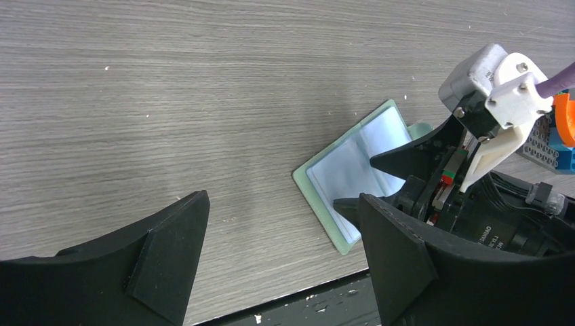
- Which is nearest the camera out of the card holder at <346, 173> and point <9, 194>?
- point <9, 194>
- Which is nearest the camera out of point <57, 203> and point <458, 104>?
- point <458, 104>
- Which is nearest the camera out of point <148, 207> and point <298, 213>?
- point <148, 207>
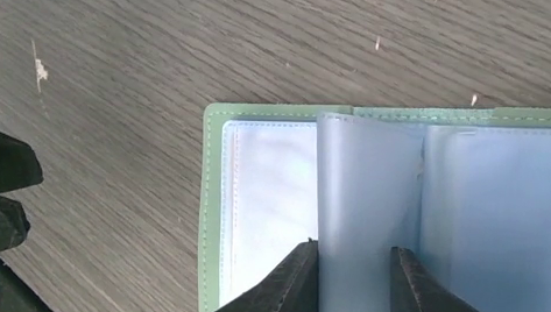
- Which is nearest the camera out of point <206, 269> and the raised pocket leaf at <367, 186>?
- the raised pocket leaf at <367, 186>
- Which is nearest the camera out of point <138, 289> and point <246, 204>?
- point <246, 204>
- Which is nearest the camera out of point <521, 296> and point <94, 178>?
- point <521, 296>
